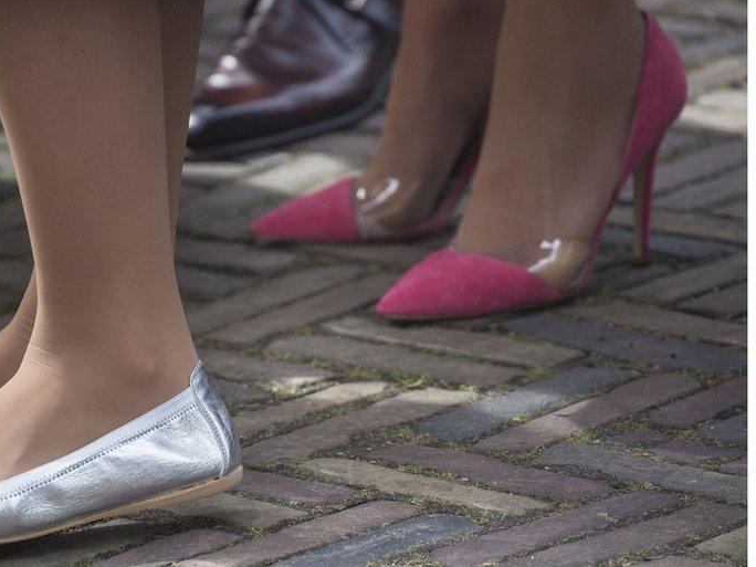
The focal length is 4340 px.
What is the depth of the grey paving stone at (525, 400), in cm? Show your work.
Edges: (432, 435), (613, 368)
Actual span ≈ 12.8 cm
Apparent span = √((613 − 432)² + (435 − 368)²) = 193 px
Depth = focal length × actual span ÷ apparent span = 4340 × 12.8 ÷ 193 = 287.8 cm
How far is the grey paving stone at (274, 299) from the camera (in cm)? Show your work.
Edges: (192, 331), (360, 266)
Actual span ≈ 13.1 cm
Apparent span = √((360 − 192)² + (331 − 266)²) = 180 px
Depth = focal length × actual span ÷ apparent span = 4340 × 13.1 ÷ 180 = 315.9 cm
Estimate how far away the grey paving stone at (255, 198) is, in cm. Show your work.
Edges: (190, 232), (344, 160)
Actual span ≈ 13.6 cm
Apparent span = √((344 − 190)² + (232 − 160)²) = 170 px
Depth = focal length × actual span ÷ apparent span = 4340 × 13.6 ÷ 170 = 347.2 cm
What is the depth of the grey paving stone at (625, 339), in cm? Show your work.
Edges: (509, 321), (746, 366)
Actual span ≈ 16.6 cm
Apparent span = √((746 − 509)² + (366 − 321)²) = 241 px
Depth = focal length × actual span ÷ apparent span = 4340 × 16.6 ÷ 241 = 298.9 cm
